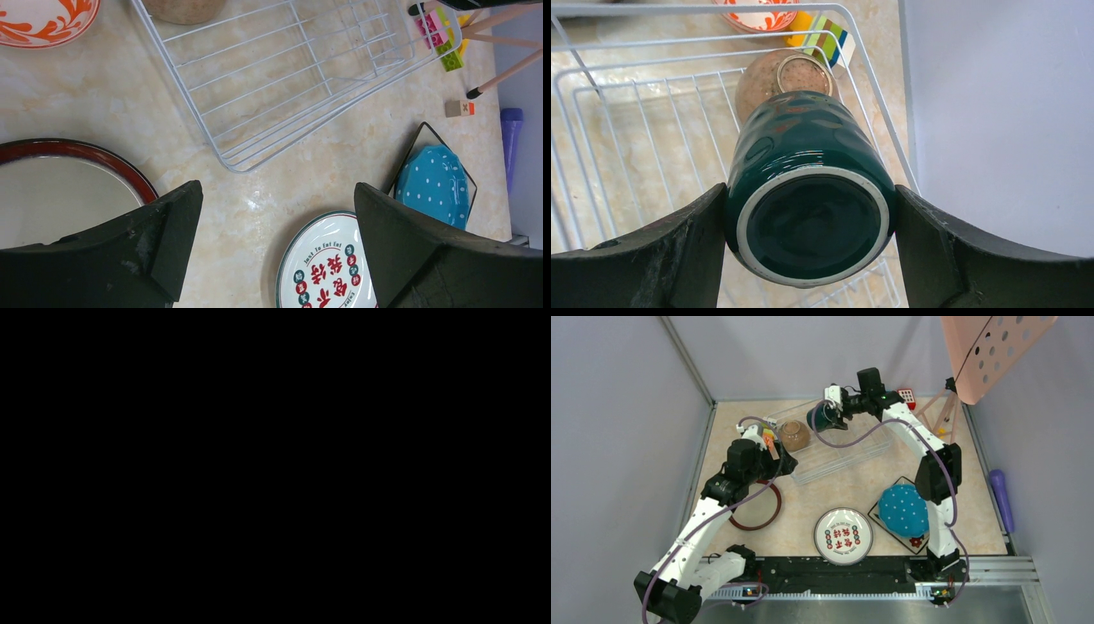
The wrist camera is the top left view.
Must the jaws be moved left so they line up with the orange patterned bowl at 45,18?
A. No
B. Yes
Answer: B.
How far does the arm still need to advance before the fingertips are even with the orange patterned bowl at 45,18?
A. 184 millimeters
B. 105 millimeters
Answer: A.
